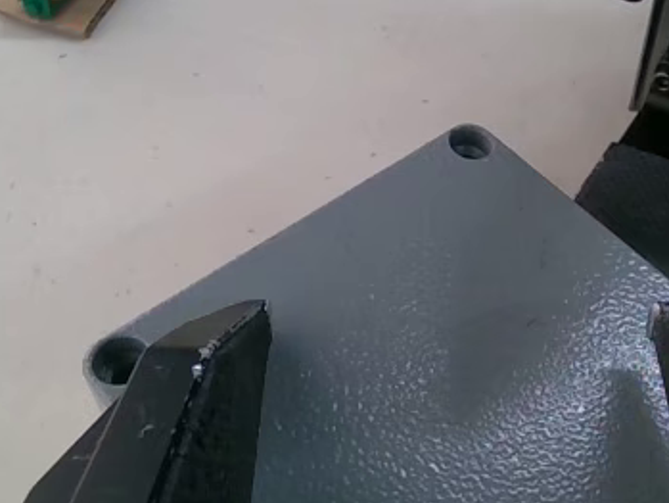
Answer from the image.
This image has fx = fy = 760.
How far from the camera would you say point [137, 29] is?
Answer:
roughly 24.0 cm
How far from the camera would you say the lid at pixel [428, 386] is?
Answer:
roughly 9.8 cm
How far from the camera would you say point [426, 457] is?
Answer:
roughly 9.2 cm
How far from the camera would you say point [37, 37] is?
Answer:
roughly 23.3 cm
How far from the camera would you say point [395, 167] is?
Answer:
roughly 11.9 cm
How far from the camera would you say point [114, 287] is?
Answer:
roughly 18.0 cm
